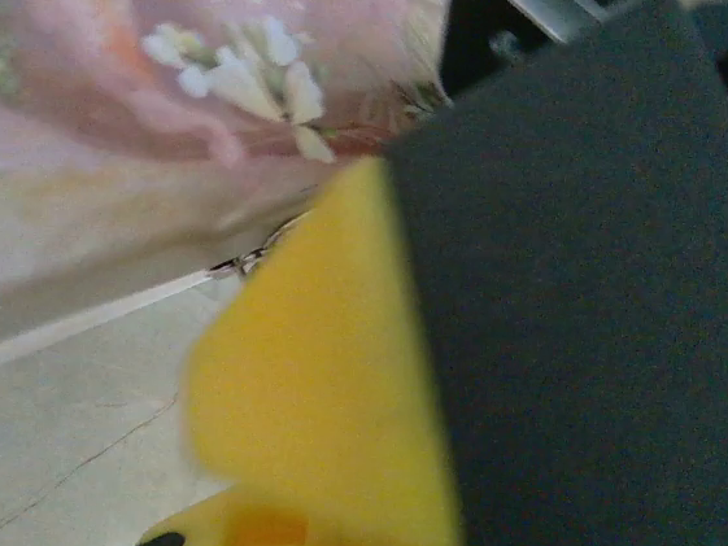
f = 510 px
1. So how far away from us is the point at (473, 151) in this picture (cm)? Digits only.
4.5
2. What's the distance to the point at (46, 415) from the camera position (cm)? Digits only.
12.1
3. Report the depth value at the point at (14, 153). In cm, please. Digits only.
13.2
